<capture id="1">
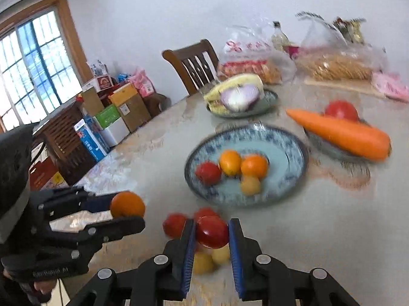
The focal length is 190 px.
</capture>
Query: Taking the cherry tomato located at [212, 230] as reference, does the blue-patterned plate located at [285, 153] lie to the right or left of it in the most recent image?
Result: Right
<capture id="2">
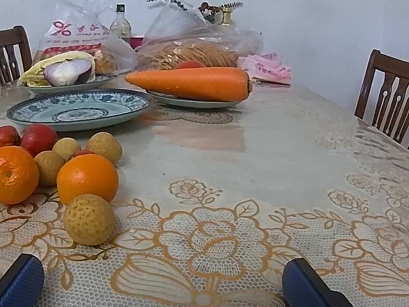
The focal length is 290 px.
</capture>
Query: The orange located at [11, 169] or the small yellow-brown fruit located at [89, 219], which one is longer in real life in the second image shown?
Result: The orange
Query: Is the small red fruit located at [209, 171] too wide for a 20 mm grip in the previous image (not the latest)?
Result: Yes
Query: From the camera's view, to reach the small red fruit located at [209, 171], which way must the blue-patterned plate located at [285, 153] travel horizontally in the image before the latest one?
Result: Left
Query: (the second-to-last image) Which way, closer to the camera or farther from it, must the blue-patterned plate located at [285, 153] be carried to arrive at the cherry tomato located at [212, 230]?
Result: Closer
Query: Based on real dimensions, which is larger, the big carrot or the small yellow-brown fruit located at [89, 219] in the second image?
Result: The big carrot
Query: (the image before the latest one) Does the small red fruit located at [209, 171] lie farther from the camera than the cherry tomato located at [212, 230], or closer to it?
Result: Farther
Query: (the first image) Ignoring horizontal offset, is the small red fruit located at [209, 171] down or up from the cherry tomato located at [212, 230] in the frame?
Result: Up
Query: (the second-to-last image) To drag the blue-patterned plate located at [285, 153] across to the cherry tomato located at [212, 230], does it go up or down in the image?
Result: Down
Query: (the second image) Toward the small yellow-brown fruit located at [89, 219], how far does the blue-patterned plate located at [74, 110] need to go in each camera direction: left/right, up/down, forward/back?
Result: 81 mm to the right / 103 mm down / 222 mm back
